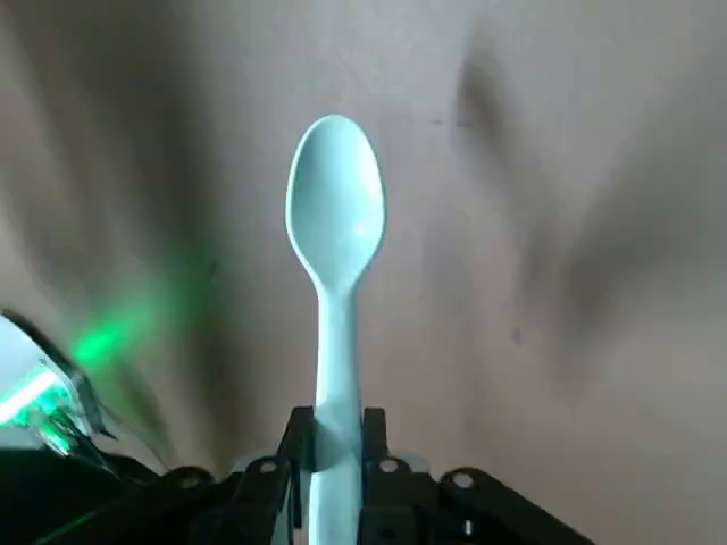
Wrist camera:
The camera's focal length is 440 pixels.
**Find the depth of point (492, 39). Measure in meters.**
0.144 m

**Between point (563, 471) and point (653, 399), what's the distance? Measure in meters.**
0.076 m

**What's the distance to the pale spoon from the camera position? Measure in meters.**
0.151 m

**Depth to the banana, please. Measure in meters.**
Can't see any banana

